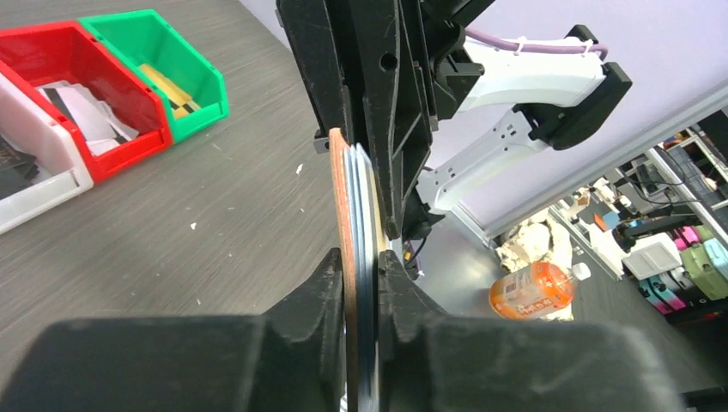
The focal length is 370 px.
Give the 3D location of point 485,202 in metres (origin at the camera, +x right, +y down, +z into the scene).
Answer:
(0.306, -0.014, 0.933)

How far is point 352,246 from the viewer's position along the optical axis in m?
0.122

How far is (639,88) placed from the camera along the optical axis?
2.257 ft

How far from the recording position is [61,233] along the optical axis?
0.403m

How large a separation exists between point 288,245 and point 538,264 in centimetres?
51.4

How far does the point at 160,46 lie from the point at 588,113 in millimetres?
609

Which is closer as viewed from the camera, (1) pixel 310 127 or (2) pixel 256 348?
(2) pixel 256 348

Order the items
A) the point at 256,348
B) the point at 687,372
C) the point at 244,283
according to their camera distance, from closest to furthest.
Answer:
the point at 256,348, the point at 244,283, the point at 687,372

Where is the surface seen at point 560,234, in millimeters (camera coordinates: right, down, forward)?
(531, 71, 998)

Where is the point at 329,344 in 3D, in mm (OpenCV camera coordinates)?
(-7, 28, 77)

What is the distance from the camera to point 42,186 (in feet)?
1.233

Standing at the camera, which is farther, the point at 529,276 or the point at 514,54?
the point at 529,276

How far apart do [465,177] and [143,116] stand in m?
0.457

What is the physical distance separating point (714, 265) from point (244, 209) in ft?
18.071

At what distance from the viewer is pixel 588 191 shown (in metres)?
1.268

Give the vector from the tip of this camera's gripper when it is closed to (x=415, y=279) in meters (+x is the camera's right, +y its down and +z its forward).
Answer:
(0.101, 0.119, 0.567)

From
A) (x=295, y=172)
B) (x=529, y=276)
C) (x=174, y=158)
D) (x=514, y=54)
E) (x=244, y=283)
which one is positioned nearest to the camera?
(x=514, y=54)

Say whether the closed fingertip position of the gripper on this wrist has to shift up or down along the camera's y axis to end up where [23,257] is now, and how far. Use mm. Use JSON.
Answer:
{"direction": "down", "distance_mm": 32}

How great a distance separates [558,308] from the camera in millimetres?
743

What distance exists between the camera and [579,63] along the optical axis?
384 millimetres

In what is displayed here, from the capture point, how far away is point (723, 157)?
30.49 inches

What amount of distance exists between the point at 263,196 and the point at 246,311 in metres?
0.192

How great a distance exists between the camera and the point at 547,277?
73.5cm

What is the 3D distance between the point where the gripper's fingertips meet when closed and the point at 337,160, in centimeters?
4.0

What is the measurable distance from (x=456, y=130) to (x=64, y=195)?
0.728 m

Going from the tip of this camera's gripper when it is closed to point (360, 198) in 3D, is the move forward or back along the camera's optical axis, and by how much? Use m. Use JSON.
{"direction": "back", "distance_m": 0.018}

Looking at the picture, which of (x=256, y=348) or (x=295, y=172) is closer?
(x=256, y=348)
